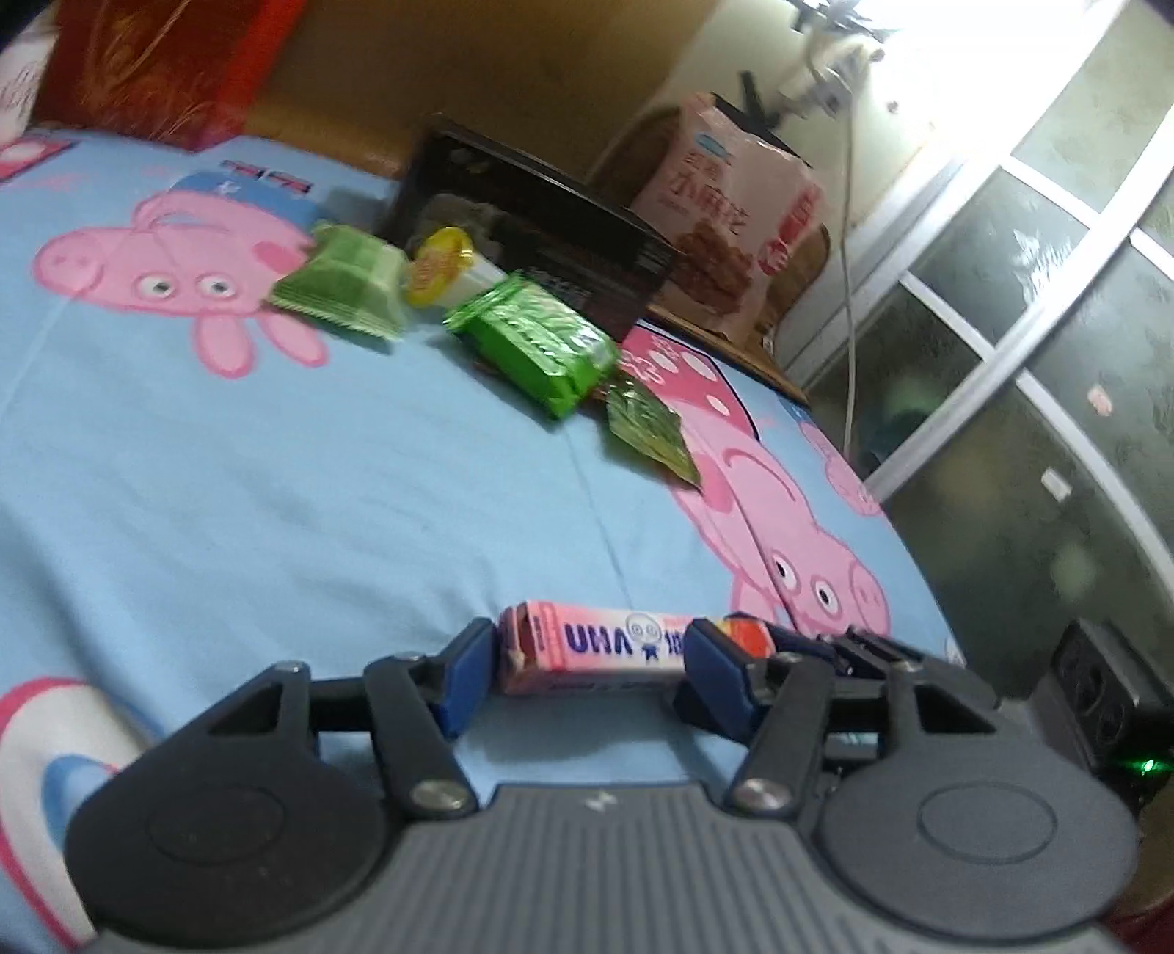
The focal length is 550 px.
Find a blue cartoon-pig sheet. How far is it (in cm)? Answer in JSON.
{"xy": [293, 500], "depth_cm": 14.9}
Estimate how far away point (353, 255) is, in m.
0.22
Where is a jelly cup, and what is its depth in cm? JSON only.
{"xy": [441, 265], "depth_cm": 25.3}
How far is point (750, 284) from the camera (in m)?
0.56
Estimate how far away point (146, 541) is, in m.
0.11
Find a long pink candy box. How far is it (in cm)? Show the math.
Pixel: (593, 646)
Edges: (594, 607), (596, 686)
Apparent size = sqrt((596 - 594)^2 + (686 - 607)^2) = 79 px
True size: about 2.2 cm
Distance from the camera = focal length * true size / apparent size = 550 * 2.2 / 79 = 15.3 cm
